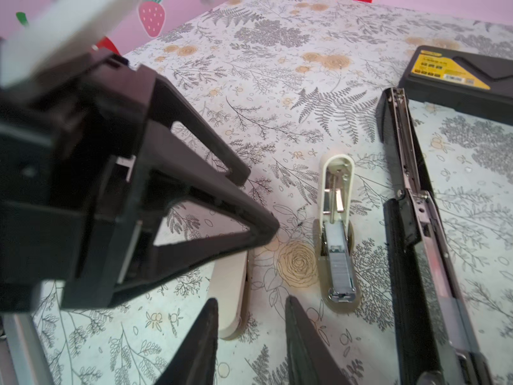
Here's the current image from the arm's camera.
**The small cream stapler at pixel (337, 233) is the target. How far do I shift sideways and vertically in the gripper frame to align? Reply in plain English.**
Shift 7.1 cm to the right and 2.3 cm down.

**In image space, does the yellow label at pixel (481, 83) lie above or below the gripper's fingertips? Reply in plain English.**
In the image, the yellow label at pixel (481, 83) is above the gripper's fingertips.

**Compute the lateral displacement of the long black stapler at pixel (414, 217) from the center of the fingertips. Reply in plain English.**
Estimate: 12.7 cm to the right.

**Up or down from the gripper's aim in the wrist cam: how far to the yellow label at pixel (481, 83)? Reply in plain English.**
Nudge it 7.5 cm up.

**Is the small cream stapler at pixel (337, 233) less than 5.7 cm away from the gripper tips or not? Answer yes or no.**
No

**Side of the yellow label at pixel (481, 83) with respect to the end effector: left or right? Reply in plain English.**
It's right for the yellow label at pixel (481, 83).

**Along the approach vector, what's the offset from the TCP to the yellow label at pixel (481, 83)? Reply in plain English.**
Estimated 20.5 cm.

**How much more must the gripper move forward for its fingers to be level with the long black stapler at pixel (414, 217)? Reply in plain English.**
The long black stapler at pixel (414, 217): 7.5 cm.

